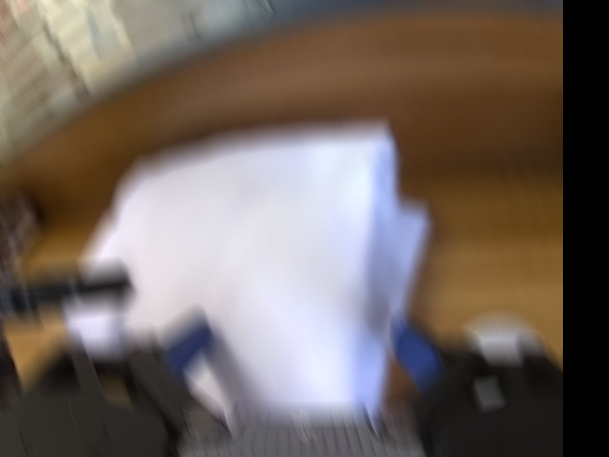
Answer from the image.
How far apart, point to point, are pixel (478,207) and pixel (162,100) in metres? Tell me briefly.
The distance is about 0.244 m.
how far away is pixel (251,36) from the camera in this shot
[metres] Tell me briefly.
Roughly 0.187 m from the viewpoint.
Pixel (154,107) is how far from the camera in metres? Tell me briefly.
0.244 m.
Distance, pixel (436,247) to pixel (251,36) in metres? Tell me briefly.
0.177 m or so.
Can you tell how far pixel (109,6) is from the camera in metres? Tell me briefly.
The depth is 0.189 m.
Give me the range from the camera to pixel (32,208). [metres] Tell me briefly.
It's roughly 0.410 m from the lens.
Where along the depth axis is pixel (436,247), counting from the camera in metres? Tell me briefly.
Somewhere near 0.195 m.
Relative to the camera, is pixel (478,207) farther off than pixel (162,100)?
No.
